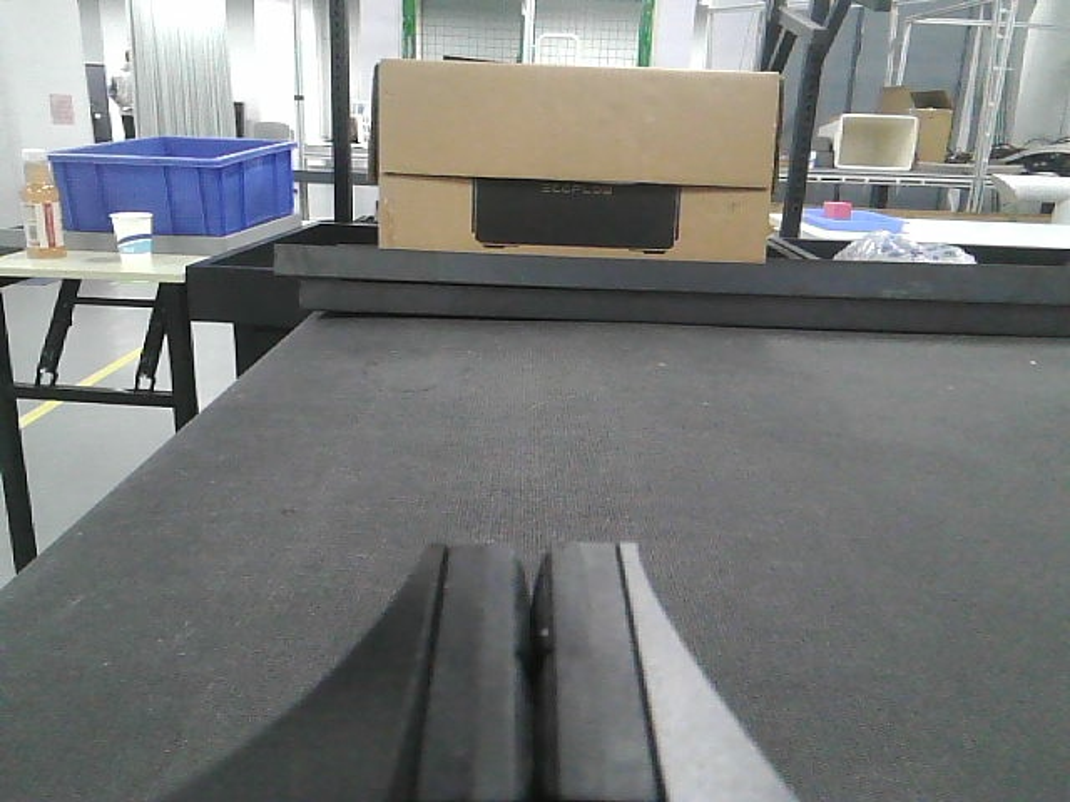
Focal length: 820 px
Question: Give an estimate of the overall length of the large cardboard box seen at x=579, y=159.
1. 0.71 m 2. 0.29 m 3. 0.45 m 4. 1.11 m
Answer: 3. 0.45 m

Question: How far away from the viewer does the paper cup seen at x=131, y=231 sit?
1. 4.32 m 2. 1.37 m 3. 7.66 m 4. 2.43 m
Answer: 2. 1.37 m

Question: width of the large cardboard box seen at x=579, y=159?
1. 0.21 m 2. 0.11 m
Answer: 1. 0.21 m

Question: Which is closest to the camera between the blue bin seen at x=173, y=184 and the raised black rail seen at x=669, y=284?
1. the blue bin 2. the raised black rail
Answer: 2. the raised black rail

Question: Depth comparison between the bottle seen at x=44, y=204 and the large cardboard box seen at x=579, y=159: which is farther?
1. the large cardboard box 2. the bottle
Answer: 2. the bottle

